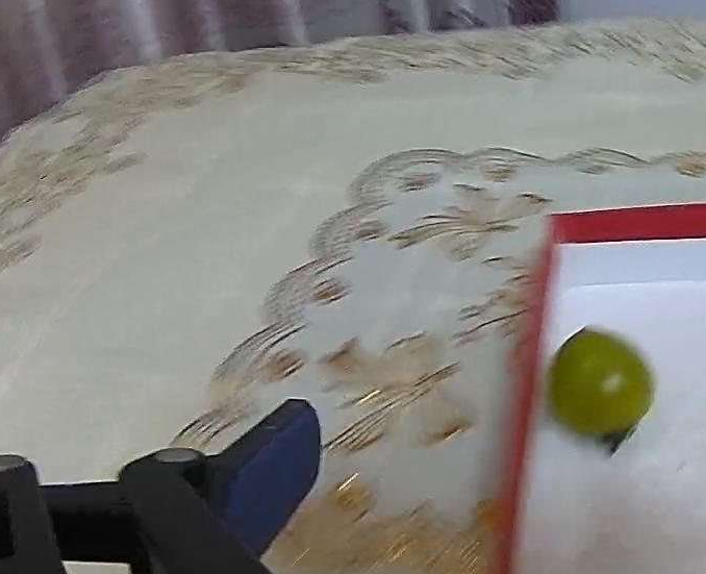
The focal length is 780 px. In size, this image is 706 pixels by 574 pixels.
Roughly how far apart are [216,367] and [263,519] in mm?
217

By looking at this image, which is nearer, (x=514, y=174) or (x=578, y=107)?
(x=514, y=174)

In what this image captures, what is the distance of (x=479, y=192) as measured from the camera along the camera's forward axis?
406 millimetres

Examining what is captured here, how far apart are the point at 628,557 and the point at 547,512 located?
3.2 cm

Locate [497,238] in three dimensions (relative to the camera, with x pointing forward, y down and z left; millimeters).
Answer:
(366, -23, -68)

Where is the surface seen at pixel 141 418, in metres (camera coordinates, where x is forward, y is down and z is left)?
(0.318, 0.055, 0.091)

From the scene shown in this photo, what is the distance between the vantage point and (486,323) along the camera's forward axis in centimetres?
31.6

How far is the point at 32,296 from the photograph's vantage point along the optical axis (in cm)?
42.3

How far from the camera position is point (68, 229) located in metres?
0.482

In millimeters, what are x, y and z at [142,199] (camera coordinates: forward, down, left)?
(493, -54, 138)

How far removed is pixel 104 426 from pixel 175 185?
0.219 m

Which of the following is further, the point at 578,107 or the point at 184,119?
the point at 184,119

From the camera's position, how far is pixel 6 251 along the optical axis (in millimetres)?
479

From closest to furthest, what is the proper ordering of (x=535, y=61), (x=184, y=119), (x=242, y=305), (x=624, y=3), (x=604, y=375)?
(x=604, y=375) → (x=242, y=305) → (x=535, y=61) → (x=184, y=119) → (x=624, y=3)

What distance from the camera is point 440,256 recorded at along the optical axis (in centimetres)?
36.4

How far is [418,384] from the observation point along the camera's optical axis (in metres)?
0.297

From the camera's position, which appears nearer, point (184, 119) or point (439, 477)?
point (439, 477)

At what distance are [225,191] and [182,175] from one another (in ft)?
0.165

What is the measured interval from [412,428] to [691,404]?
99 mm

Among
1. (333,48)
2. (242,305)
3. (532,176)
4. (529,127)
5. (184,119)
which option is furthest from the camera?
(333,48)

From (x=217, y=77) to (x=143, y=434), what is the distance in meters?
0.416

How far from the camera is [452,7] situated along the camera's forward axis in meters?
1.220

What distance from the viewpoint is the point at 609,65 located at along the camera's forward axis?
0.503 m
